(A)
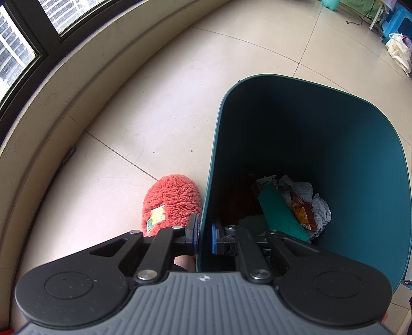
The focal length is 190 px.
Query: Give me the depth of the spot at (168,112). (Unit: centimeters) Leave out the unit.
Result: 49.6
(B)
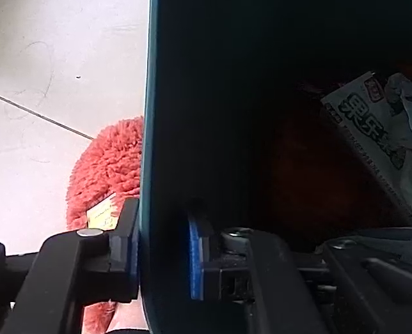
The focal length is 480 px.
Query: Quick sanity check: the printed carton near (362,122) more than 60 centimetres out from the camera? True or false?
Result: False.
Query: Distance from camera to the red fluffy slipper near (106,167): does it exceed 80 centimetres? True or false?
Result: False.
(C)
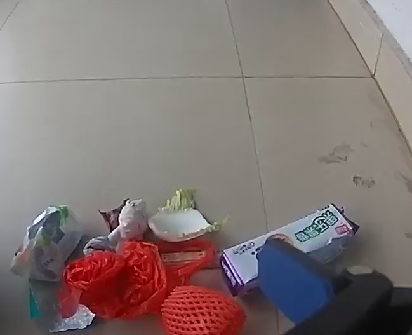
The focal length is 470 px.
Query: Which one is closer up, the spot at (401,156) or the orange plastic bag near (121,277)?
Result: orange plastic bag near (121,277)
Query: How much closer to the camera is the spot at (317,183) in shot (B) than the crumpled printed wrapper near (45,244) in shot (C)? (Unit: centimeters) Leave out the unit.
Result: 20.7
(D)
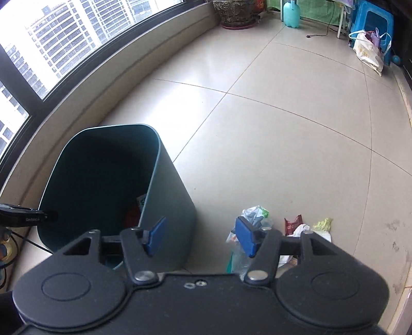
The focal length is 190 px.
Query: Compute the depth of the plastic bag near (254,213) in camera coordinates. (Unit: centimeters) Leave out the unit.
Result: 42.8
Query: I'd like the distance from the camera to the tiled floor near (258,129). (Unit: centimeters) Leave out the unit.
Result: 59.1
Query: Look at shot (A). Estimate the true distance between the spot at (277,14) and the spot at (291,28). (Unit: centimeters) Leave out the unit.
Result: 16.4
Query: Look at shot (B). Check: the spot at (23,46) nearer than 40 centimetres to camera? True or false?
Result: False.
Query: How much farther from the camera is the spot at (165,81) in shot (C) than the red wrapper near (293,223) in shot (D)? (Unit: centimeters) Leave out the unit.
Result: 50.1
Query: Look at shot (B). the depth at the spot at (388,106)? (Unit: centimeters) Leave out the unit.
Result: 35.9
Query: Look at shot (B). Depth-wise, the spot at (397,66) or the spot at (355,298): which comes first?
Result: spot at (355,298)
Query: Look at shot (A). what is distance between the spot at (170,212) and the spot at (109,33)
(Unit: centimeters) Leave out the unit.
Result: 51.7
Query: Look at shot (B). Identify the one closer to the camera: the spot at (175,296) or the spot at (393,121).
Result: spot at (175,296)
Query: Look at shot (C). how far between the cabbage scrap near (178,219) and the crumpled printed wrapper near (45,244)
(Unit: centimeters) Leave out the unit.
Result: 18.5
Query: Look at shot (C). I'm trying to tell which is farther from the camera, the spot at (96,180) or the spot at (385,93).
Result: spot at (385,93)
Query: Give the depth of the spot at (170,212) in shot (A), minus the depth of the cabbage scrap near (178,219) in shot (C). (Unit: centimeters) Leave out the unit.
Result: -30.9
